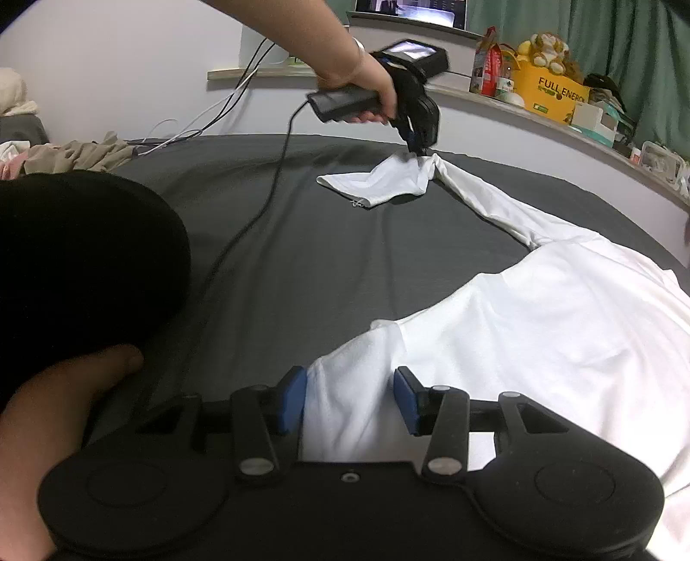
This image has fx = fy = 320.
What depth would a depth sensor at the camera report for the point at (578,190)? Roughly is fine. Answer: It's roughly 678mm from the lens.
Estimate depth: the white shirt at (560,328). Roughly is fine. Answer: I'd estimate 214mm.
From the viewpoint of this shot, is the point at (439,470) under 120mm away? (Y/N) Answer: Y
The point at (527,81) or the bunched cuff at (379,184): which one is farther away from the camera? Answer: The point at (527,81), it's more distant.
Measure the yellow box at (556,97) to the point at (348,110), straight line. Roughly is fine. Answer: ~1076mm
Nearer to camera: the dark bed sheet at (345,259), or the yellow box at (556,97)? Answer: The dark bed sheet, by the look of it.
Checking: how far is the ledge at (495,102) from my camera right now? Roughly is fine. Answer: It's roughly 579mm from the lens.
